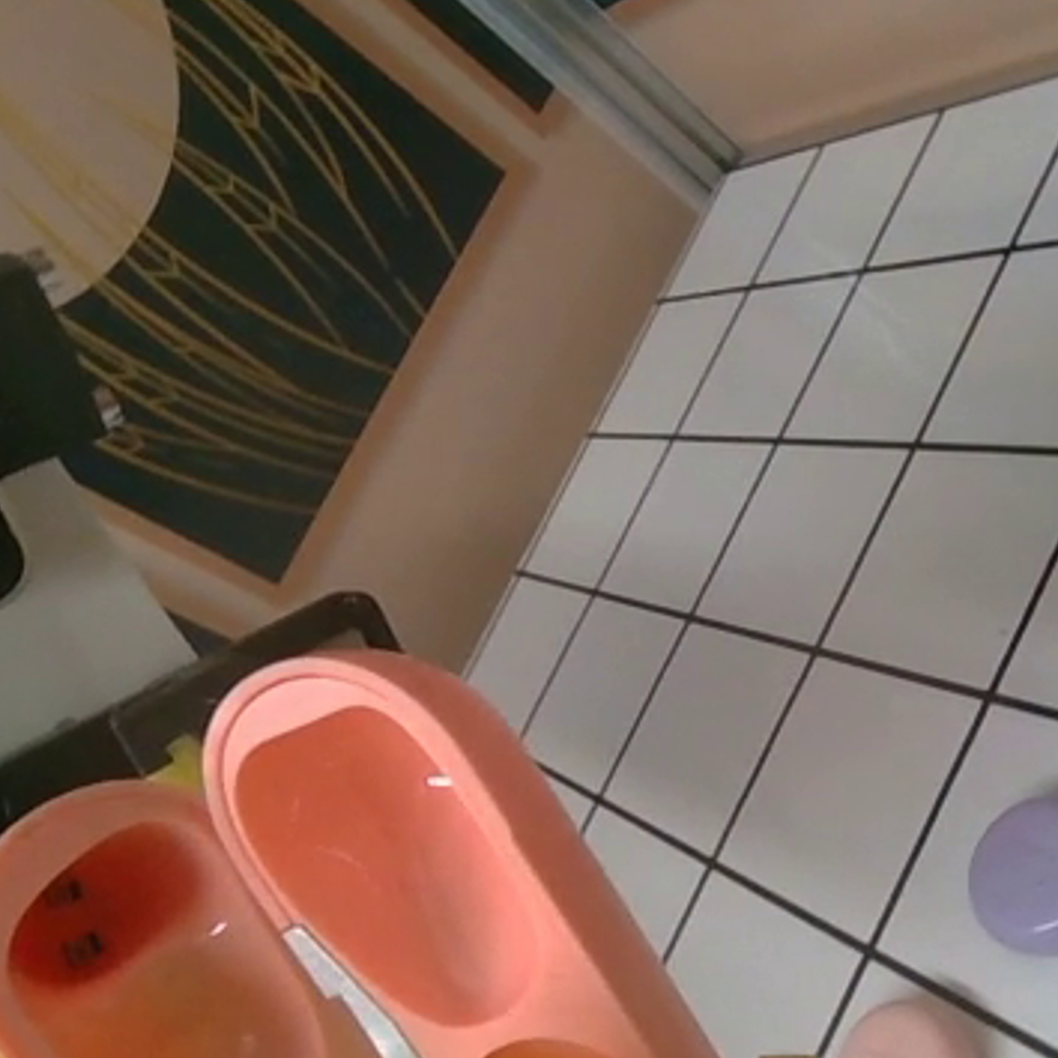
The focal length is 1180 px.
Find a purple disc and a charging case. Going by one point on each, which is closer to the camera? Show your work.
Purple disc: at (1053, 874), depth: about 35.0 cm
Charging case: at (342, 948), depth: about 9.9 cm
Depths: 9.9 < 35.0
Answer: charging case
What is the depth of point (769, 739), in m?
0.504
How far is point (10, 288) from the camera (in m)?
0.135
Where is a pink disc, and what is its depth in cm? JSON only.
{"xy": [916, 1056], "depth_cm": 35.9}
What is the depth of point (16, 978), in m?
0.092
